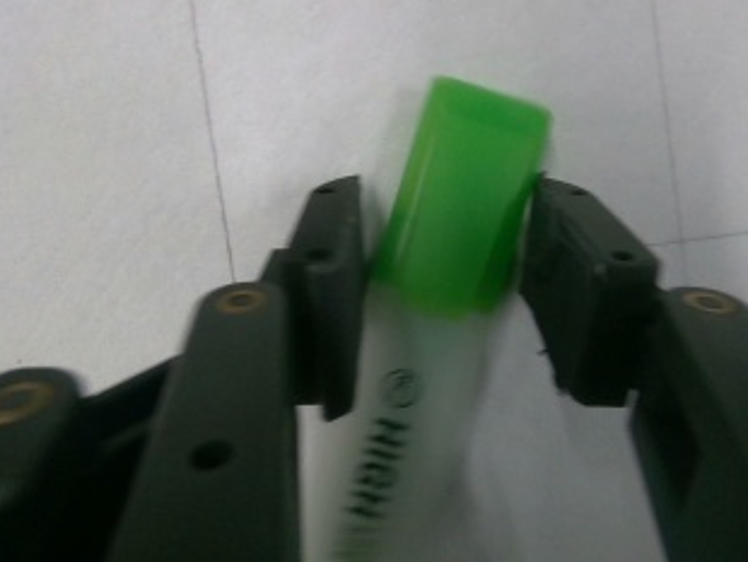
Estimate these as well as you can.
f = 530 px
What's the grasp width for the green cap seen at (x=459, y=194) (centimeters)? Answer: Best guess: 2.4 centimeters.
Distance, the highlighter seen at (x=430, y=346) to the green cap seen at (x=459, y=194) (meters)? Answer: Best guess: 0.029 meters.
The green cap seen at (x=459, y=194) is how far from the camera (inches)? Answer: Maybe 3.8 inches.
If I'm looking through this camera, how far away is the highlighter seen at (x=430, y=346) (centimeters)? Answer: Approximately 9.7 centimeters.
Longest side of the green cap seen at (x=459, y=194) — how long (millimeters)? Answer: around 43 millimeters
